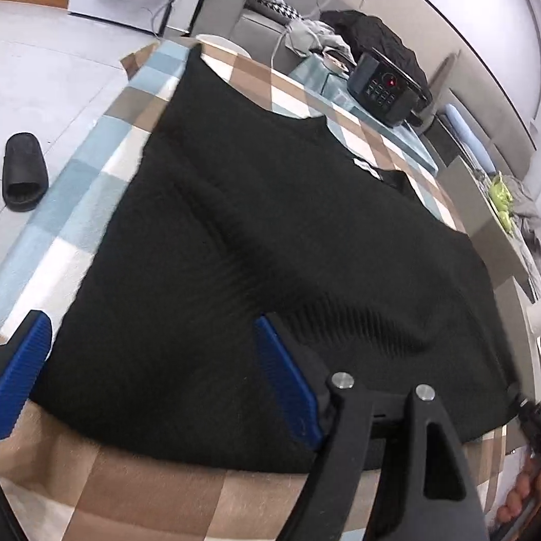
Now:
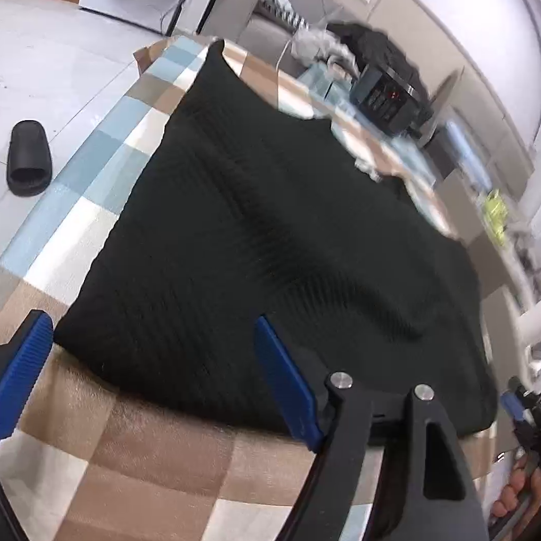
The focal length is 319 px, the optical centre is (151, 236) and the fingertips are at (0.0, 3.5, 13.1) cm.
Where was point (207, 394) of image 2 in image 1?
[191, 441]
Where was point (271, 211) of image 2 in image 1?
[260, 236]
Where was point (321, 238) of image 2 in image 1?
[316, 258]
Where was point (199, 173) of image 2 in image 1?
[177, 201]
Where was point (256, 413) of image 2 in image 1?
[245, 456]
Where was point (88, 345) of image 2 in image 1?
[64, 402]
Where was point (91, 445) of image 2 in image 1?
[76, 493]
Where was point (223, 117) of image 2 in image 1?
[208, 131]
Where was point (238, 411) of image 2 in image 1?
[224, 457]
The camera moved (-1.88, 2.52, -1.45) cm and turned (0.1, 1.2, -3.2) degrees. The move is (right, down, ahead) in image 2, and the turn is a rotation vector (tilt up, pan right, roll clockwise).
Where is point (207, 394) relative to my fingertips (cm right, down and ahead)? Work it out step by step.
In image 1: (191, 441)
Lens distortion: too large to triangulate
Depth by eye ≈ 15.2 cm
Right of the camera ≈ 3.0 cm
Down from the camera ≈ 8.4 cm
From the fingertips = (right, down, depth) - fingertips = (3.0, 8.4, 15.2) - (0.0, 3.5, 13.1) = (3.0, 4.9, 2.1) cm
Would closing now pinch that exact spot? no
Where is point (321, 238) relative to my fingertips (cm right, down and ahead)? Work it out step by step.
In image 1: (316, 258)
Lens distortion: too large to triangulate
Depth by eye ≈ 22.5 cm
Right of the camera ≈ 13.3 cm
Down from the camera ≈ 0.2 cm
From the fingertips = (right, down, depth) - fingertips = (13.3, 0.2, 22.5) - (0.0, 3.5, 13.1) = (13.3, -3.3, 9.4) cm
Would closing now pinch that exact spot? no
